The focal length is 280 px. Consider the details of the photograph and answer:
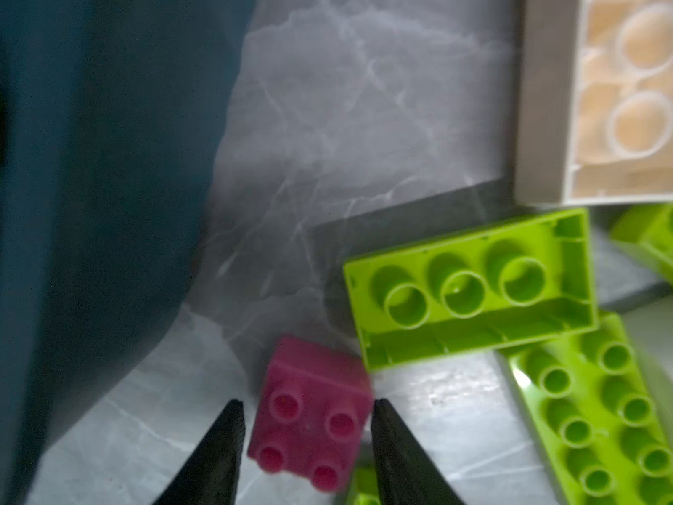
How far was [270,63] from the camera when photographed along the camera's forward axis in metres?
0.09

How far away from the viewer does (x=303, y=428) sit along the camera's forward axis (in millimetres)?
82

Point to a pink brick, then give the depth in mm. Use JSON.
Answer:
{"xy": [311, 420], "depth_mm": 82}

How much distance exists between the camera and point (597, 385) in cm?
8.9

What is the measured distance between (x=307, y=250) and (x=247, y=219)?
0.02 meters

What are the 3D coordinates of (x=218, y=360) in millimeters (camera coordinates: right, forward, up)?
(-44, 100, -37)

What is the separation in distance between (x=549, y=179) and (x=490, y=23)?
4.5 cm

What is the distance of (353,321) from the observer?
3.83 inches

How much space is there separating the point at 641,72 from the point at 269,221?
0.10 meters

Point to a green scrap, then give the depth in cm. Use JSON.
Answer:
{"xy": [361, 485], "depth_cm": 10.0}

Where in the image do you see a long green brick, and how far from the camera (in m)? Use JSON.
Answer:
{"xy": [468, 288], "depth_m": 0.085}

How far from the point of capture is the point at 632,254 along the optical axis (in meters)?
0.09

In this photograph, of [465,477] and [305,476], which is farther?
[465,477]

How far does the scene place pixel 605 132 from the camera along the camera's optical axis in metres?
0.07

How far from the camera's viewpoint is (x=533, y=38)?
79mm

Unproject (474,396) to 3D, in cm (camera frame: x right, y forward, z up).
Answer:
(4.6, 10.0, -4.6)

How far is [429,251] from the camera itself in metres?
0.08

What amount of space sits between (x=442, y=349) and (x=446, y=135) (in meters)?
0.06
